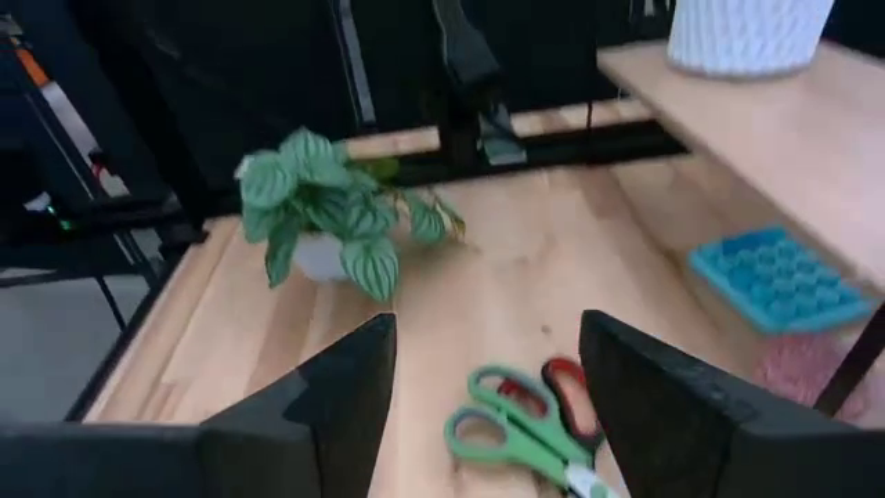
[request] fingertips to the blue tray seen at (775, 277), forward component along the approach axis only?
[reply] 245mm
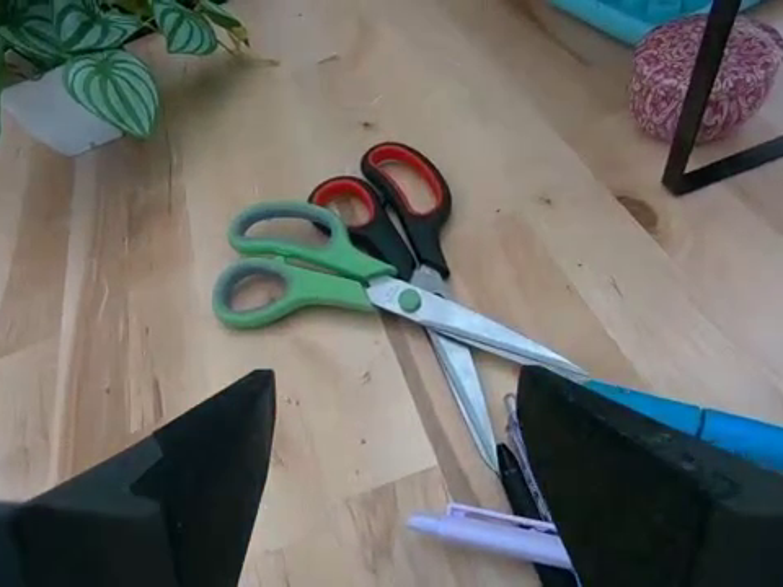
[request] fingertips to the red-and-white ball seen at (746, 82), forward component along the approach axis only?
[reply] 161mm
